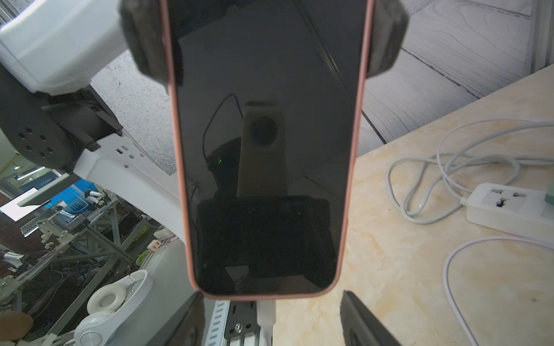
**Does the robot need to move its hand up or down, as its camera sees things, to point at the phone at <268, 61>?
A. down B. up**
B

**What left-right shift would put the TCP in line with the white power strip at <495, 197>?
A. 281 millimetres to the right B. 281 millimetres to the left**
A

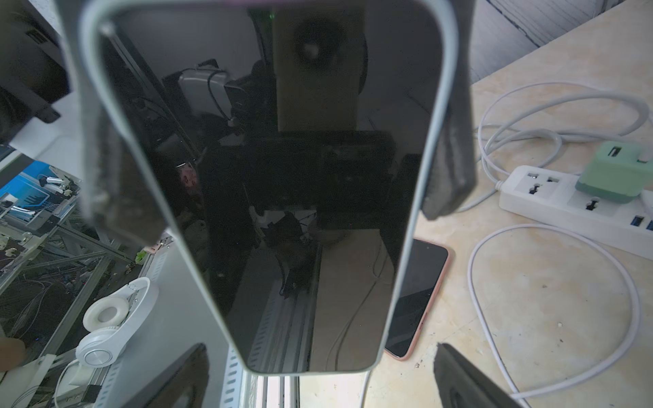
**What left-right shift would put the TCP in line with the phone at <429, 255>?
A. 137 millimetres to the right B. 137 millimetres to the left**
A

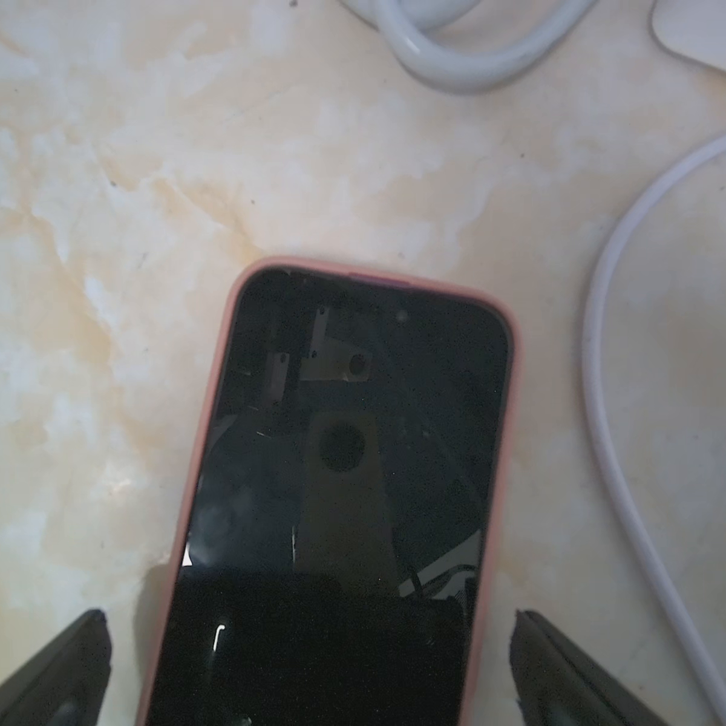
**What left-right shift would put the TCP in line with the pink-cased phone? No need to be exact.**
1 millimetre to the left

